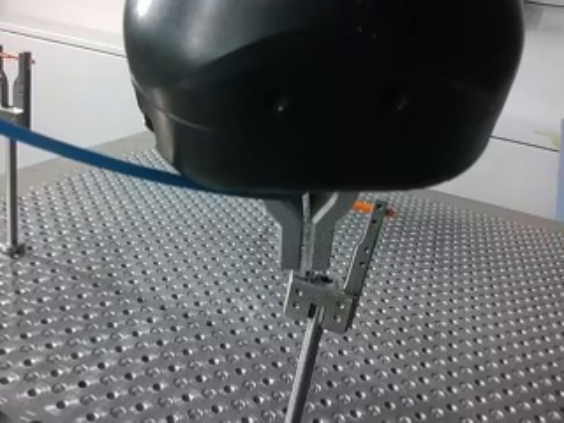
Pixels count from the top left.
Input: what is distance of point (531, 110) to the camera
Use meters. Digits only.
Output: 1.36
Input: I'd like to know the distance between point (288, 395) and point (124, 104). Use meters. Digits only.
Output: 1.29
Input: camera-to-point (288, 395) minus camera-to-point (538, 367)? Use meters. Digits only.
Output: -0.09
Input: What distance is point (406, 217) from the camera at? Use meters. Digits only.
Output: 0.71
